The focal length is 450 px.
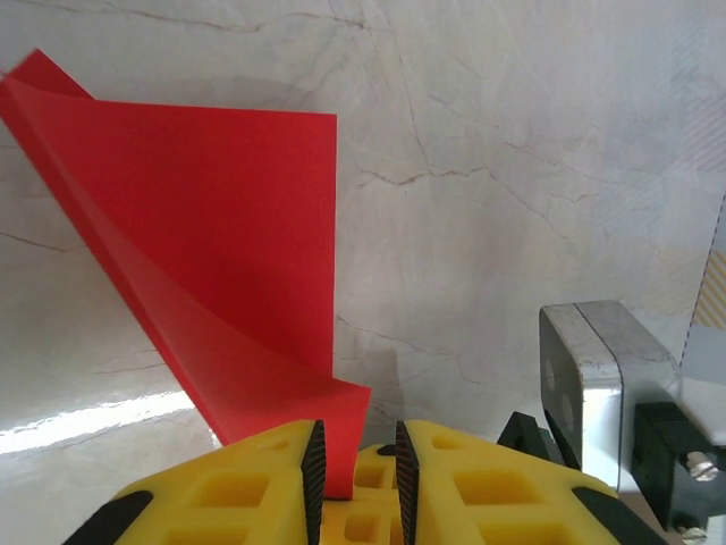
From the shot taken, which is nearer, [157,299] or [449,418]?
[157,299]

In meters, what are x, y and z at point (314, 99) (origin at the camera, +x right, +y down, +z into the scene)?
(-0.012, -0.052, 0.133)

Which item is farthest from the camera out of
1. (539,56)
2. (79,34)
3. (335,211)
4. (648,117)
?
(648,117)

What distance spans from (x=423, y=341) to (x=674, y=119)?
0.909 ft

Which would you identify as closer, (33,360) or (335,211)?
(33,360)

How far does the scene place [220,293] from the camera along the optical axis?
0.403 ft

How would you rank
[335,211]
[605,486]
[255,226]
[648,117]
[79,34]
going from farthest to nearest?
1. [648,117]
2. [335,211]
3. [255,226]
4. [79,34]
5. [605,486]

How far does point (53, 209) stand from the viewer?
0.322 ft

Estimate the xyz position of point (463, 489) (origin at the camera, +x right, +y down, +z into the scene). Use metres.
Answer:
(0.017, 0.034, 0.069)

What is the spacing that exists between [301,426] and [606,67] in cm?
25.7

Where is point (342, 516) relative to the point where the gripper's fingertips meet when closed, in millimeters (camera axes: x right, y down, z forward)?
(-5, 40, 44)

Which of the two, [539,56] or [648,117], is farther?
[648,117]

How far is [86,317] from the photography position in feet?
0.35

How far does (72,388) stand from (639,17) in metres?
0.32

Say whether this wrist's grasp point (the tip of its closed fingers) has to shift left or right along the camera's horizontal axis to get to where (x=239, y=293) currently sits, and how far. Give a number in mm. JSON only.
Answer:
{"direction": "left", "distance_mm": 34}

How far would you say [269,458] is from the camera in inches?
2.85

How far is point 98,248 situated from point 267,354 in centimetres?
5.5

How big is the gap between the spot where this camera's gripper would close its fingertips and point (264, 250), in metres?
0.06

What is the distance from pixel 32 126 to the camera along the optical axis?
9.2 centimetres

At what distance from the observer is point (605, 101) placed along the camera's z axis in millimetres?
247

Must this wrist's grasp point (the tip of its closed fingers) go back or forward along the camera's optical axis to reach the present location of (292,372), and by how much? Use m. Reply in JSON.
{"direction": "forward", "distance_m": 0.047}

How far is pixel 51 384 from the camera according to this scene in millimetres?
105

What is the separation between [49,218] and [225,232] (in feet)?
0.13

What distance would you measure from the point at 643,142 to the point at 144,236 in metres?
0.31

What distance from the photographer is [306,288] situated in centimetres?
14.0

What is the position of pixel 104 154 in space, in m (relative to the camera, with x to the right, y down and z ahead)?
(-0.057, -0.027, 0.100)

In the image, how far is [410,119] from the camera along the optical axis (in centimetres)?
15.9
